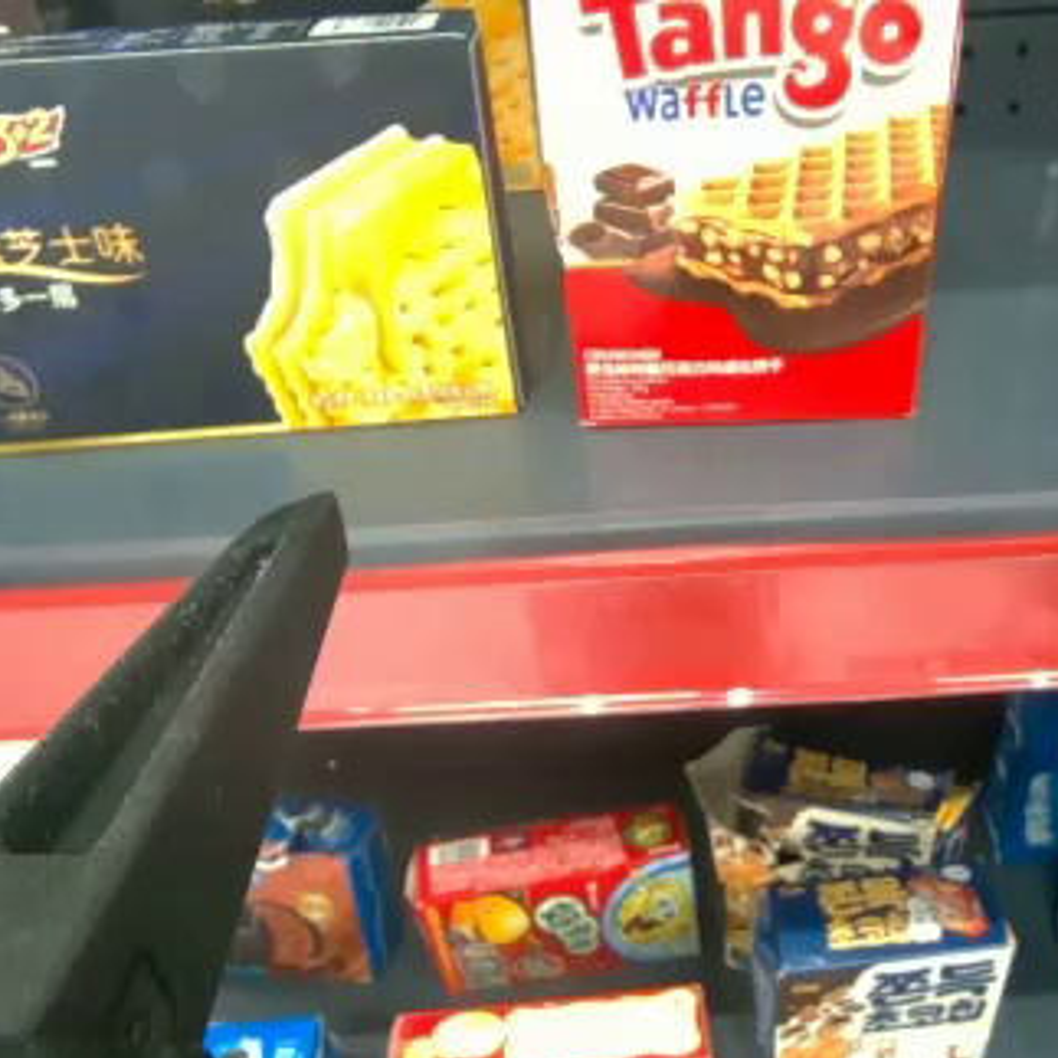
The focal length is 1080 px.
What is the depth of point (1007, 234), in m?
0.36
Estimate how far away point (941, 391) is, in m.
0.29
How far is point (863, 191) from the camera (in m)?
0.25
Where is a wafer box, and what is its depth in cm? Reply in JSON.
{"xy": [755, 201], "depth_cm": 25.0}
